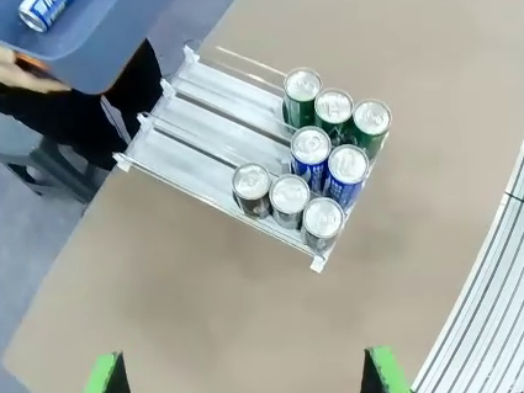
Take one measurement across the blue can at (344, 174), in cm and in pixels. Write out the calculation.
Physical span ~ 4.5 cm
Edges: (328, 168), (361, 182)
Span in the image = sqrt((361 - 328)**2 + (182 - 168)**2) = 36 px
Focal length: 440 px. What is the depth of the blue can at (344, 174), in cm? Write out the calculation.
Depth = focal length * physical span / span in the image = 440 * 4.5 / 36 = 55.0 cm
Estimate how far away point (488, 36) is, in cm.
72.0
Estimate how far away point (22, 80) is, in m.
0.47
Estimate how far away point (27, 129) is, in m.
1.33
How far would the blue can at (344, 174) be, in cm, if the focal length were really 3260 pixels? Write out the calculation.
Depth = focal length * physical span / span in the image = 3260 * 4.5 / 36 = 407.5 cm
